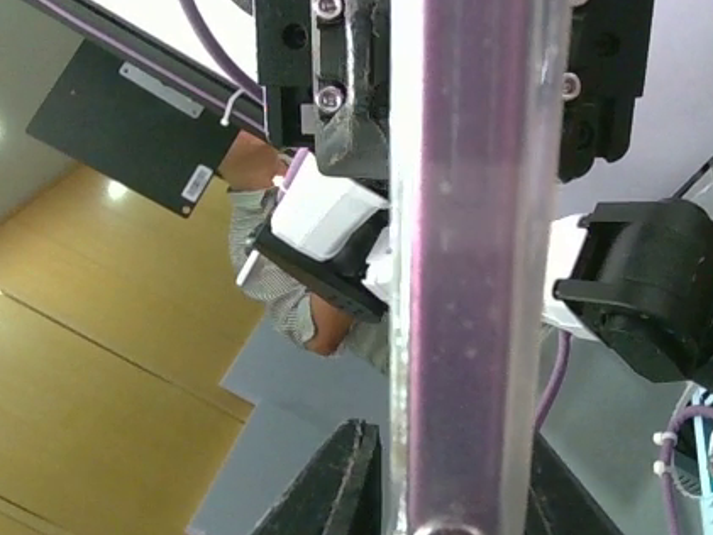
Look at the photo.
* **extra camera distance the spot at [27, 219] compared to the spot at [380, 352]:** 2.29 m
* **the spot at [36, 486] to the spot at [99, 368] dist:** 0.60 m
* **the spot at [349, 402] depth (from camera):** 3.67 m
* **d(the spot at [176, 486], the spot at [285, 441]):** 0.55 m
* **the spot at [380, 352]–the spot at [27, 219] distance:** 2.99 m
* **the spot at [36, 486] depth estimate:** 3.23 m
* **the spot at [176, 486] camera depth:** 3.36 m
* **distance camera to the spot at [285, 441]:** 3.55 m
